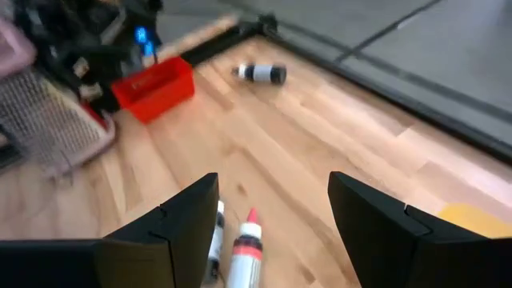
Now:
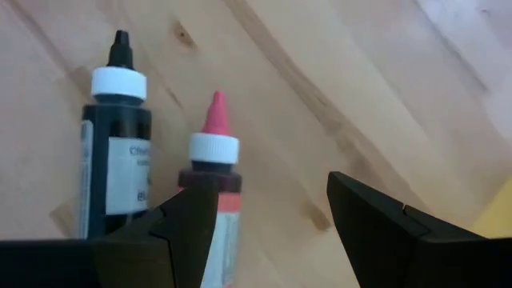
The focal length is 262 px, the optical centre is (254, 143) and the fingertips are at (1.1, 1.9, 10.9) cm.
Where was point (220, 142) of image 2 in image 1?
[252, 226]
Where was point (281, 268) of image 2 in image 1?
out of view
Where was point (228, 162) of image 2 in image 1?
[256, 237]
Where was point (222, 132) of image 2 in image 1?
[254, 223]
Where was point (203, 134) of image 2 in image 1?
[245, 223]
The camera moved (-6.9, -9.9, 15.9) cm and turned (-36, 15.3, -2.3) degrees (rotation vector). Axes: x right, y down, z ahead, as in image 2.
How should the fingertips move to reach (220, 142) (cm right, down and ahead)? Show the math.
Match in image 1: (252, 226)
Lens distortion: small
With the camera's turn undone = (252, 226) rotated by (36, -15.3, 2.3) degrees = (177, 53)
Shift in y = 53 − 142 = -89 px
Pixels from centre = 53 − 143 = -90 px
Depth = (focal length × move down − pixels from centre × move ahead) ÷ shift = (262 × (-9.9) − (-90) × 15.9) ÷ (-89) = (-2593.8 − (-1431)) ÷ (-89) = -1162.8 ÷ (-89) = 13.1 cm
Right of the camera = (x − centre x) × depth ÷ focal length = (220 − 254) × 13.1 ÷ 262 = -1.7 cm
Down from the camera = (y − centre y) × depth ÷ focal length = (142 − 143) × 13.1 ÷ 262 = 0.0 cm
Offset = (right, down, depth) − fingertips = (-1.7, 0.0, 13.1) − (1.1, 1.9, 10.9) = (-2.8, -1.9, 2.2) cm
If I closed now, would that point be between the fingertips? no
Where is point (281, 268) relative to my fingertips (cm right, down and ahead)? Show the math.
Match in image 1: out of view, so can't triangulate
Depth ≈ 16.2 cm
Right of the camera = (x − centre x) × depth ÷ focal length = (281 − 254) × 16.2 ÷ 262 = 1.7 cm
Down from the camera = (y − centre y) × depth ÷ focal length = (268 − 143) × 16.2 ÷ 262 = 7.7 cm
Offset = (right, down, depth) − fingertips = (1.7, 7.7, 16.2) − (1.1, 1.9, 10.9) = (0.6, 5.8, 5.3) cm
If I closed now, would that point be between the fingertips? no
